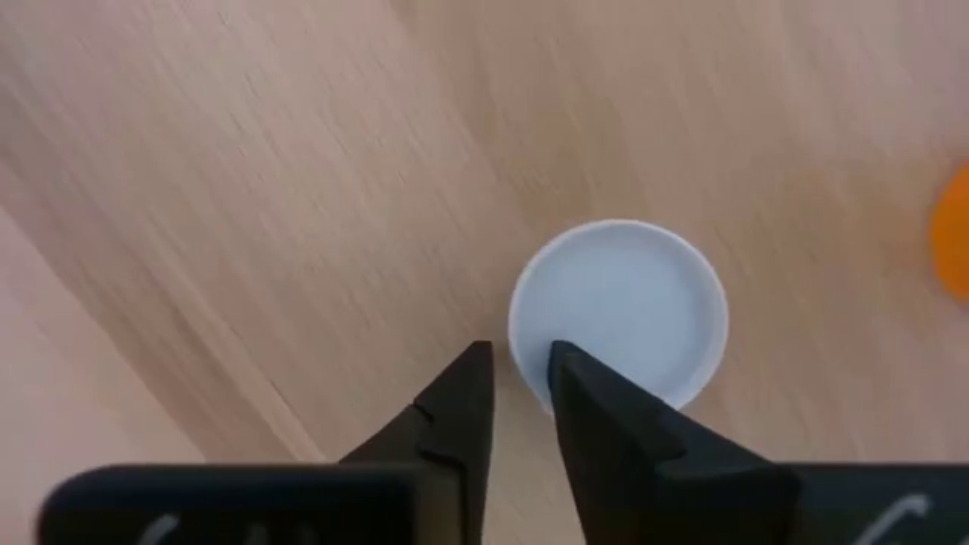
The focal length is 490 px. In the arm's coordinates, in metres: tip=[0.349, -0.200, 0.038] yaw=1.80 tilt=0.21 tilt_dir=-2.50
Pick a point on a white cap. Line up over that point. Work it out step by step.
White cap: pixel (616, 289)
Going straight down, the gripper lands at: (525, 330)
Gap right in the image ≈ 0.024 m
Gap up in the image ≈ 0.011 m
Image right, in the arm's axes = (cos(yaw), sin(yaw)) = (cos(1.80), sin(1.80)) = (-0.227, 0.974)
Image up, in the arm's axes = (-sin(yaw), cos(yaw)) = (-0.974, -0.227)
Move = gap right · image right + gap up · image up = 0.024 · (-0.227, 0.974) + 0.011 · (-0.974, -0.227) = (-0.016, 0.021) m
New position = tip + move = (0.349, -0.200) + (-0.016, 0.021) = (0.333, -0.179) m
Length of the move = √((-0.016)² + 0.021²) = 0.026 m
Lined up before the move (within 0.02 m)? 0.026 ≥ 0.02, so no
